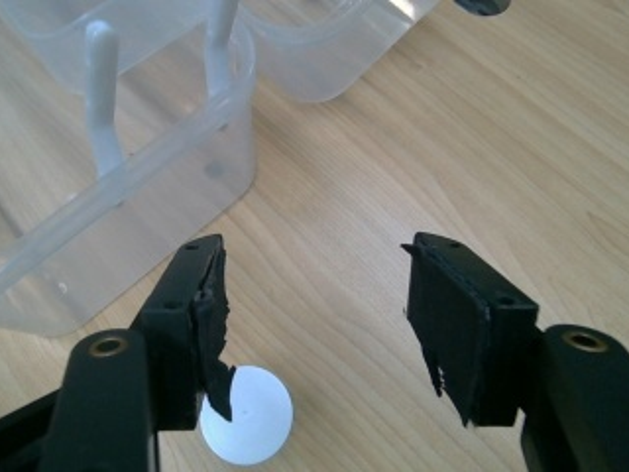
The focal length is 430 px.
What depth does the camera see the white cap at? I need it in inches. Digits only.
7.0
